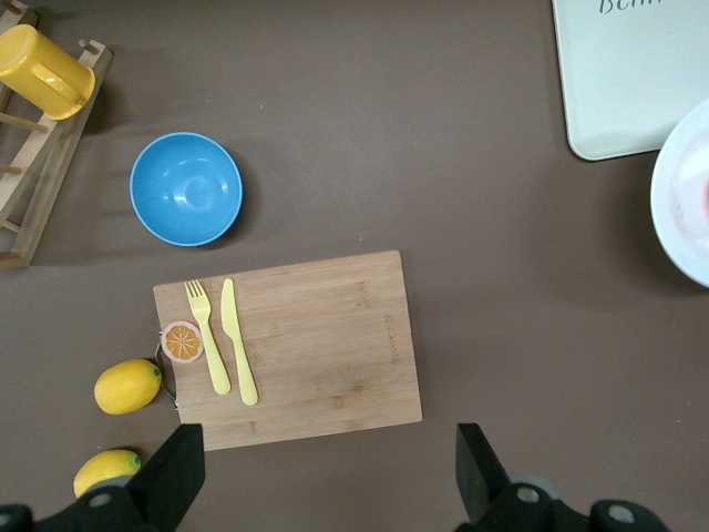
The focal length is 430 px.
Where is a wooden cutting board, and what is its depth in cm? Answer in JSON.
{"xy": [326, 327], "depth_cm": 56.9}
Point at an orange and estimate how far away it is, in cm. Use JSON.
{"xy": [183, 346], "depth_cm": 57.0}
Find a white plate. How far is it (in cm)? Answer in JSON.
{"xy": [680, 176], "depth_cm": 52.6}
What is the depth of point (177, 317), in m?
0.568
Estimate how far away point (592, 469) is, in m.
0.606
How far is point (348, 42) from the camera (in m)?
0.542
